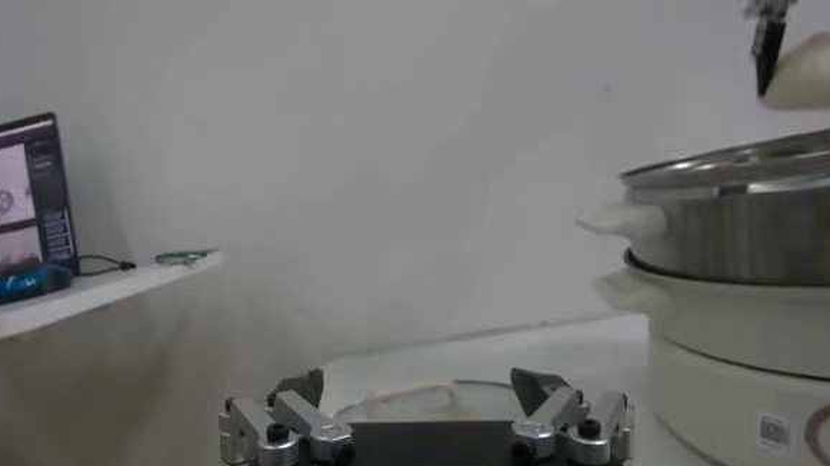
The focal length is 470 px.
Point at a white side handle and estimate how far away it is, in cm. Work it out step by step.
Pixel: (633, 222)
Opposite edges: (576, 218), (666, 224)
Apparent size = √((666 - 576)² + (224 - 218)²) = 90 px
Physical size ≈ 6.8 cm
Depth = focal length × physical size / apparent size = 470 × 6.8 / 90 = 35.5 cm
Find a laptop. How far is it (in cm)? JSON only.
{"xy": [0, 197], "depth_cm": 73.4}
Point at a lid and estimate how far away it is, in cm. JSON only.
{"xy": [735, 166], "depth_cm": 27.5}
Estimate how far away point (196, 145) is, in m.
0.758
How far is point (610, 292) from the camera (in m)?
0.385
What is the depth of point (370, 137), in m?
0.714
